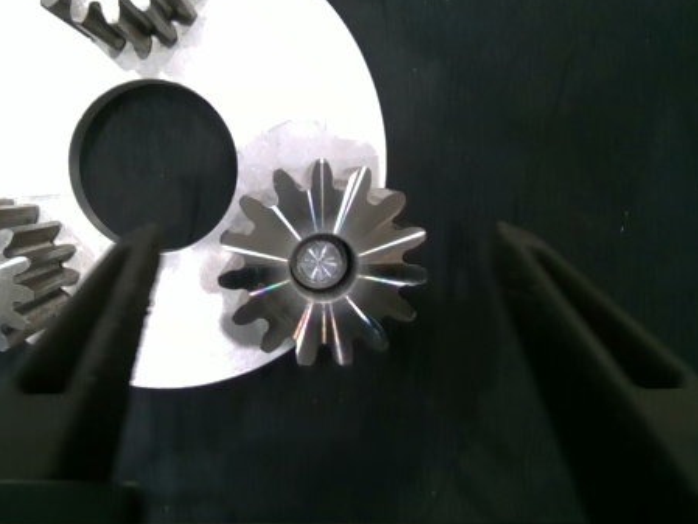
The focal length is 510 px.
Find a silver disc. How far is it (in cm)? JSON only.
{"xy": [266, 58], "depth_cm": 14.5}
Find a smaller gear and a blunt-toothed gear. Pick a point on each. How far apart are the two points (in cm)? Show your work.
Smaller gear: pixel (132, 17), depth ≈ 12.8 cm
Blunt-toothed gear: pixel (325, 274), depth ≈ 12.6 cm
Difference in the image plane ≈ 8.1 cm
Depth difference = 12.8 - 12.6 = 0.2 cm
Distance = sqrt(difference in the image plane^2 + depth difference^2) = sqrt(8.1^2 + 0.2^2) = 8.1 cm
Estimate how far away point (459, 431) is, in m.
0.166
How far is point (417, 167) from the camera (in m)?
0.153
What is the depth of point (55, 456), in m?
0.070
